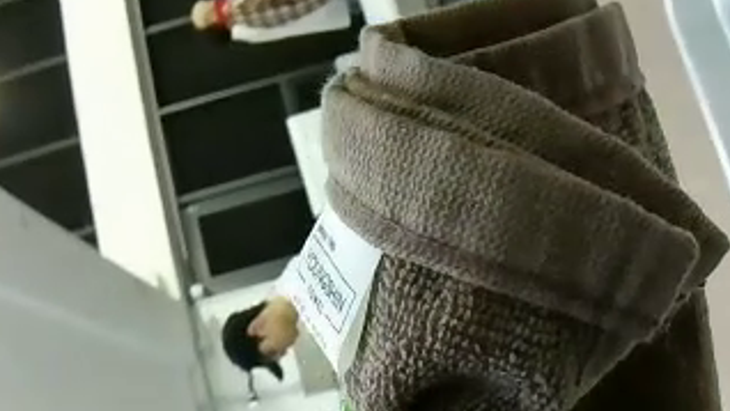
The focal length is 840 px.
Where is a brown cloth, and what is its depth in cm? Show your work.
Position in the image: (494, 141)
Opposite edges: (350, 370), (699, 290)
Size in pixels = sqrt((699 - 350)^2 + (370 - 290)^2) = 358 px
Real size ≈ 5.3 cm
Distance = focal length * real size / size in pixels = 840 * 5.3 / 358 = 12.4 cm
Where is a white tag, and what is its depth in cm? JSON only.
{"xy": [324, 281], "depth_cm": 12.7}
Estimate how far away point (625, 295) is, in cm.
11.2
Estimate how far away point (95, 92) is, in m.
5.795
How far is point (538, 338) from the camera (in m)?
0.113
